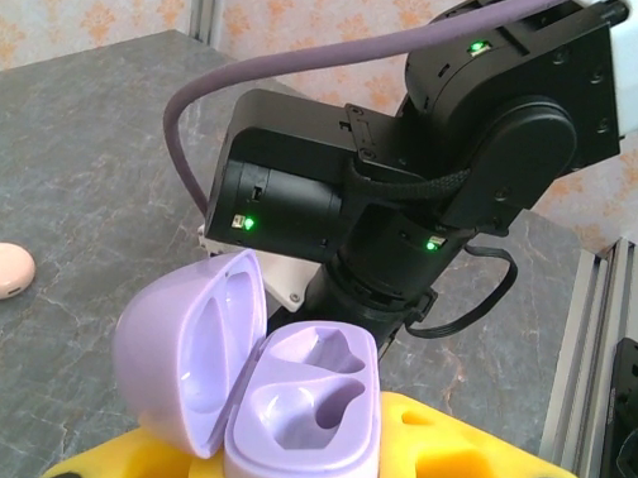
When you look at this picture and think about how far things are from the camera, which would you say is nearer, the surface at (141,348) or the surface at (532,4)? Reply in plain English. Between the surface at (141,348) and the surface at (532,4), the one that comes first in depth is the surface at (141,348).
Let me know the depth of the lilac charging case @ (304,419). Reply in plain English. The distance from the camera to the lilac charging case @ (304,419) comes out to 0.075 m.
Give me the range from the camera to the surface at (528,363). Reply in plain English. From where the picture was taken, the surface at (528,363) is about 0.462 m away.
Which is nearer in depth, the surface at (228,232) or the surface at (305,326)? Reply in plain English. The nearer to the camera, of the surface at (228,232) and the surface at (305,326), is the surface at (305,326).
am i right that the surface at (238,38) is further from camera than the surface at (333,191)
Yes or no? Yes
